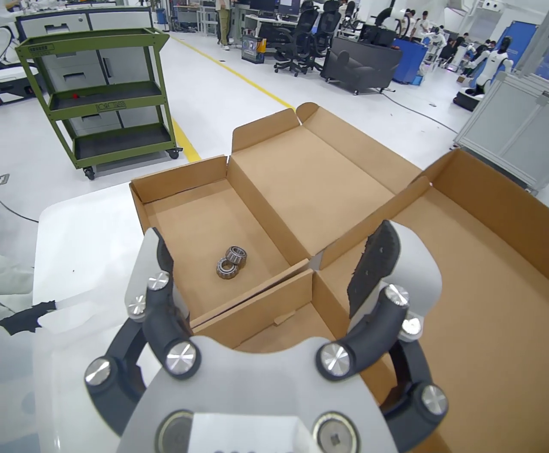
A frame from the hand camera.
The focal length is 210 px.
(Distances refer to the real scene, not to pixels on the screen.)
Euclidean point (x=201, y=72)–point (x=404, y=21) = 3.18 m
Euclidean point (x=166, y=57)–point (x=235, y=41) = 1.65 m
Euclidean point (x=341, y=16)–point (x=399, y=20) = 0.89 m
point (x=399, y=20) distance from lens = 2.62 m
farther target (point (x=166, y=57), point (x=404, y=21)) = point (x=166, y=57)
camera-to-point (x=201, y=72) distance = 3.00 m
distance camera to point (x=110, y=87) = 1.28 m
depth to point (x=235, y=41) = 4.20 m
